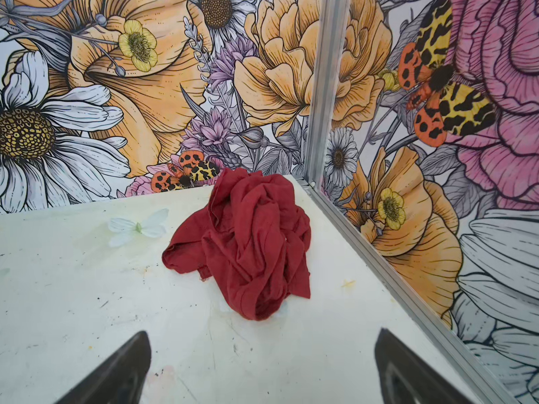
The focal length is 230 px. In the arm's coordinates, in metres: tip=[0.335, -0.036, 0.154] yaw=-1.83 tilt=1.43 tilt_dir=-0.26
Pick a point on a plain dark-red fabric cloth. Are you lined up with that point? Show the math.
Plain dark-red fabric cloth: at (245, 240)
Going straight down, the gripper lands: below the picture
Error right in the picture ≈ -0.018 m
Error up in the picture ≈ 0.150 m
Picture right, in the arm's axes = (cos(yaw), sin(yaw)) = (cos(-1.83), sin(-1.83)) = (-0.256, -0.967)
Picture up, in the arm's axes = (-sin(yaw), cos(yaw)) = (0.967, -0.256)
Move = error right * picture right + error up * picture up = -0.018 * (-0.256, -0.967) + 0.150 * (0.967, -0.256) = (0.150, -0.021) m
Target = tip + move = (0.335, -0.036) + (0.150, -0.021) = (0.485, -0.057) m
Length of the move = sqrt(0.150^2 + (-0.021)^2) = 0.151 m
Lined up (within 0.02 m)? 0.151 >= 0.02, so no
